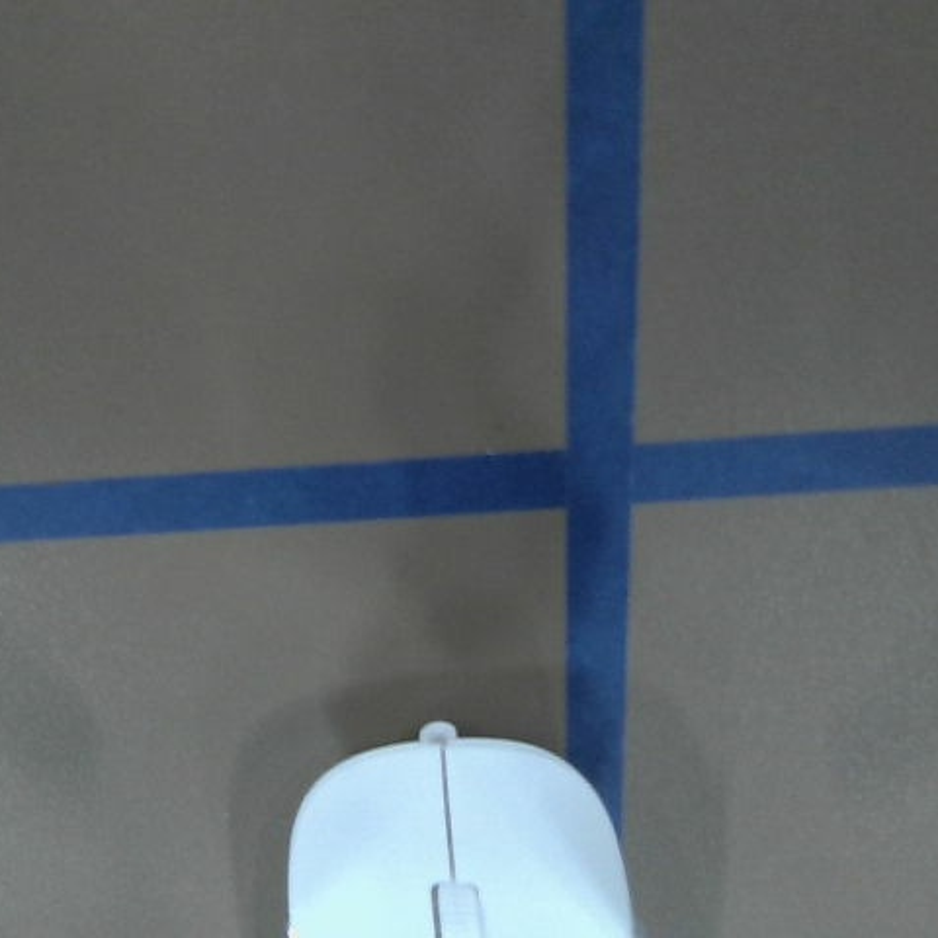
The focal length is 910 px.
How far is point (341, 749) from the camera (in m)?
0.170
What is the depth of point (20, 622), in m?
0.160
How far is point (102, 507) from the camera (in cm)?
15.2
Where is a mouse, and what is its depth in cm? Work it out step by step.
Location: (442, 835)
Endpoints: (292, 829), (614, 829)
Span in pixels = 614 − 292 = 322 px
Physical span ≈ 5.4 cm
Distance from the camera = focal length × physical span ÷ span in pixels = 910 × 5.4 ÷ 322 = 15.3 cm
